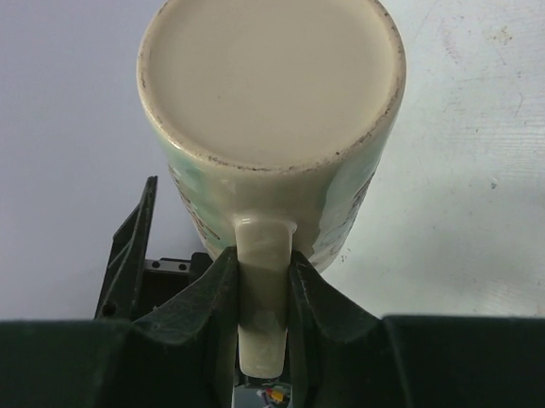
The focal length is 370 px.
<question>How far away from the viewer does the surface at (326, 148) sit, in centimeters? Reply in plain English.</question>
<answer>The camera is separated from the surface at (326, 148) by 9.9 centimeters.</answer>
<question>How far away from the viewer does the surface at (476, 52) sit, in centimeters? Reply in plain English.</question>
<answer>The camera is separated from the surface at (476, 52) by 33.1 centimeters.</answer>
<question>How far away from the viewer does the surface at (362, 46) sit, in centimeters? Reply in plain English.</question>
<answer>The camera is separated from the surface at (362, 46) by 11.1 centimeters.</answer>
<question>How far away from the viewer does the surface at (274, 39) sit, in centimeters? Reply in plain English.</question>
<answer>The camera is separated from the surface at (274, 39) by 11.3 centimeters.</answer>
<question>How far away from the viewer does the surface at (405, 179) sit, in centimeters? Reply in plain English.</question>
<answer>The camera is separated from the surface at (405, 179) by 39.3 centimeters.</answer>
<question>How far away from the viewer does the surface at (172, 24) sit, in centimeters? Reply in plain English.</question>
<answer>The camera is separated from the surface at (172, 24) by 11.6 centimeters.</answer>
